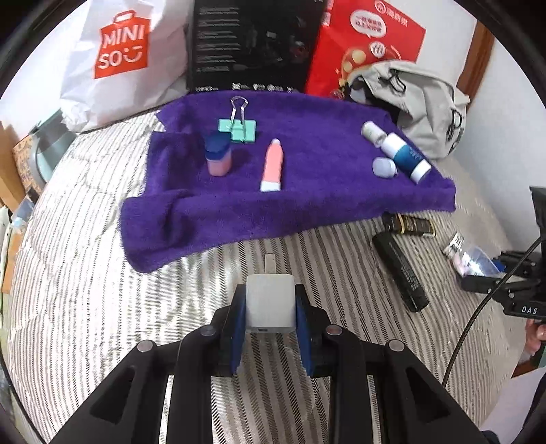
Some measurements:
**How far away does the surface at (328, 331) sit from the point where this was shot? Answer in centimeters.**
It's 7.6 centimeters away.

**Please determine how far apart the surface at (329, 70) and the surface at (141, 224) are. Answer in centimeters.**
My estimate is 38.0 centimeters.

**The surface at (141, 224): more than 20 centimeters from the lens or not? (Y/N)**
N

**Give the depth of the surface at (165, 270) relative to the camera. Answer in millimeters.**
About 137 millimeters from the camera.

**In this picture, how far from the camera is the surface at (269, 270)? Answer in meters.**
That's 0.128 meters.

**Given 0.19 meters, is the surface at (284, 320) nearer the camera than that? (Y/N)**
Y

